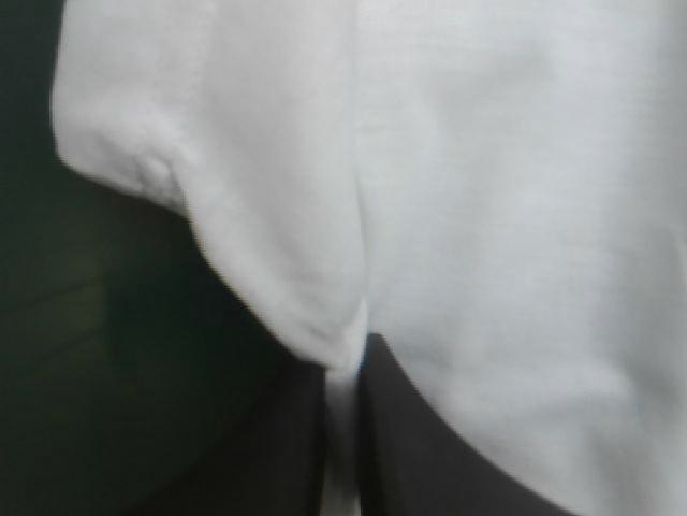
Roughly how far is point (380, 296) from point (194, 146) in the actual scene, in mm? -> Estimated: 54 mm.
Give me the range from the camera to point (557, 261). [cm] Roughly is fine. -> 13 cm or so.
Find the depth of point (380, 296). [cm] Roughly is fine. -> Roughly 12 cm from the viewpoint.
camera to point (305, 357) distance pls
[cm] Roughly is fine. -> Its depth is about 10 cm.
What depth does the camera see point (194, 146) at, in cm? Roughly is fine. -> Approximately 12 cm.
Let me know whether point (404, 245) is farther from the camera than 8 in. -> No
